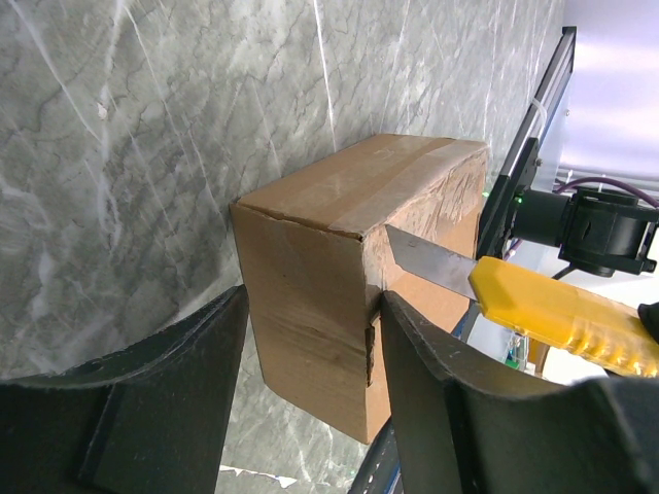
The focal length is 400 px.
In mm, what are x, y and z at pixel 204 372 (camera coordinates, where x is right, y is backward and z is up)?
(-31, -100, -31)

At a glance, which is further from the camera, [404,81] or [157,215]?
[404,81]

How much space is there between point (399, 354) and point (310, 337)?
56mm

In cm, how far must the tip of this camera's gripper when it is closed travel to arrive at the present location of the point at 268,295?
2.2

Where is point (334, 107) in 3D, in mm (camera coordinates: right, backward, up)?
(3, -189, 67)

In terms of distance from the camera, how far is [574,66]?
61.3 cm

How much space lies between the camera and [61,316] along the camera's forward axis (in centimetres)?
11.5

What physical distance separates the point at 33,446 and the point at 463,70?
1.067 ft

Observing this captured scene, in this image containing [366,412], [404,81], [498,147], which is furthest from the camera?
[498,147]

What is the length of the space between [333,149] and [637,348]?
14.3 centimetres

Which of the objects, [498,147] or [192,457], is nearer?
[192,457]

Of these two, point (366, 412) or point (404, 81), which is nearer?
point (366, 412)

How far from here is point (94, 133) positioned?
110 mm

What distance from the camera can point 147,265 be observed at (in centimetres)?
13.3

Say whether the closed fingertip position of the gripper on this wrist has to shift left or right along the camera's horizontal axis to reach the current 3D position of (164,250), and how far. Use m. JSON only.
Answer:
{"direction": "left", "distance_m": 0.050}

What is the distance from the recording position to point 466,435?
56 millimetres

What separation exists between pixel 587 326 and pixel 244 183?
0.403 feet

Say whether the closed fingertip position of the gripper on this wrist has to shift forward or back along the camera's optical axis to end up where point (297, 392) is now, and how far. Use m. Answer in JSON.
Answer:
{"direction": "forward", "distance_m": 0.036}

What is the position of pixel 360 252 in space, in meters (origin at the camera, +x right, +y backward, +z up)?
(0.010, -0.122, -0.001)

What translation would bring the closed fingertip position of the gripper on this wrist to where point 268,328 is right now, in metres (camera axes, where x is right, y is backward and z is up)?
(-0.020, -0.025, -0.017)

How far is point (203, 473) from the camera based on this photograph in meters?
0.10

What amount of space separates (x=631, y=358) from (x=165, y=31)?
0.16 meters

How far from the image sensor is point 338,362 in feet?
0.51

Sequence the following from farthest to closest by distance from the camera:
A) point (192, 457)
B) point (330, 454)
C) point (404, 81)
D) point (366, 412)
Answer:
1. point (330, 454)
2. point (404, 81)
3. point (366, 412)
4. point (192, 457)

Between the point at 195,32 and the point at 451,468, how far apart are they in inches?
5.32

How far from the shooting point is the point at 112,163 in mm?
116

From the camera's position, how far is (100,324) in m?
0.12
